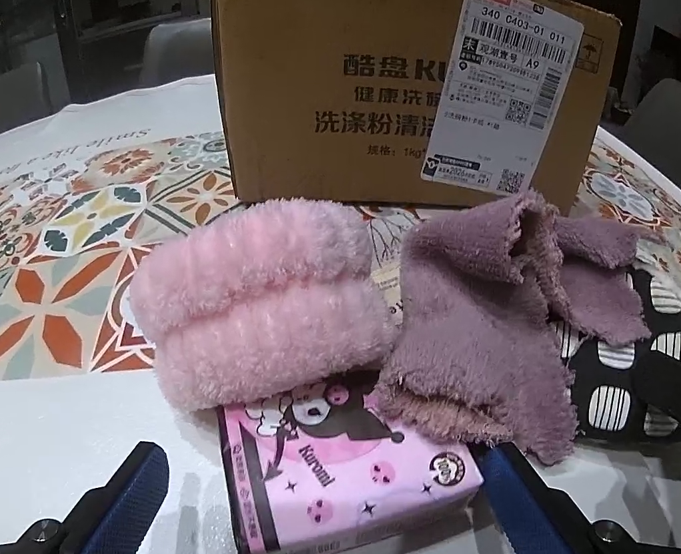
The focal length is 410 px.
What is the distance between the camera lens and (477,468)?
0.336 ft

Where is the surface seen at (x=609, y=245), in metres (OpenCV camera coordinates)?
(0.105, -0.016, 0.136)

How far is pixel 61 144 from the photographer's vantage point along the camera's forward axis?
0.41m

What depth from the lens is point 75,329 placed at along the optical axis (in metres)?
0.17

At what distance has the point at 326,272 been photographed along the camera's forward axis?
0.11 metres

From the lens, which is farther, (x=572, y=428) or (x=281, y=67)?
(x=281, y=67)

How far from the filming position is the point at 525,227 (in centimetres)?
14.0

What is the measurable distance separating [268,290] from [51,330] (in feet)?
0.49

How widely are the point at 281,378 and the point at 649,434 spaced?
0.14 metres

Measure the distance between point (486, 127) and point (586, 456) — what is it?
0.18m

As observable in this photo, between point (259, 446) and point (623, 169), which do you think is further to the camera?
point (623, 169)

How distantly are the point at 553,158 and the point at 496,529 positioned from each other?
8.49 inches

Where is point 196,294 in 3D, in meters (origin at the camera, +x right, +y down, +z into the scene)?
(-0.038, 0.004, 0.105)

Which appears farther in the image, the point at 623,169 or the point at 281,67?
the point at 623,169

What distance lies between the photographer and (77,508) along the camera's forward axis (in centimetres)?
6.4

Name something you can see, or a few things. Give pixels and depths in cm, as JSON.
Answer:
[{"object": "crumpled purple cloth", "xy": [477, 333], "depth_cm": 13.2}, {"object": "pink cartoon tissue pack", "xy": [350, 480], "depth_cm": 9.9}, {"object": "fluffy pink rolled towel", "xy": [263, 313], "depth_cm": 10.6}, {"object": "cardboard box", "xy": [383, 86], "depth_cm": 20.4}]

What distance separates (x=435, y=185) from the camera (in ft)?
0.81

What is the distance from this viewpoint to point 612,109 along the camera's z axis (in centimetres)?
195.0
